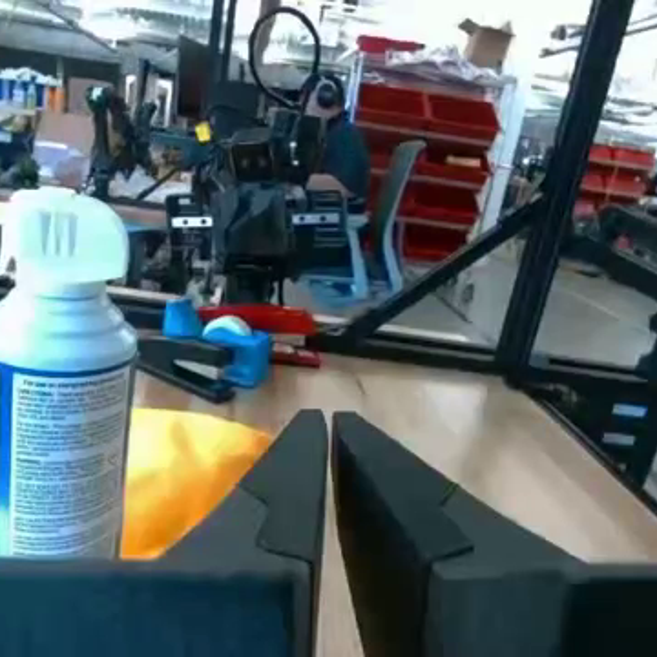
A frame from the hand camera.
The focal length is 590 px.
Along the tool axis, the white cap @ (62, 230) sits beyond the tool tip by 14 cm.
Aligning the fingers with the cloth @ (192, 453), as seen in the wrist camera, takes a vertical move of 17 cm down.
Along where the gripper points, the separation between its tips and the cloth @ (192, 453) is 27 cm.
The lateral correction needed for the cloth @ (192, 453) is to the left.
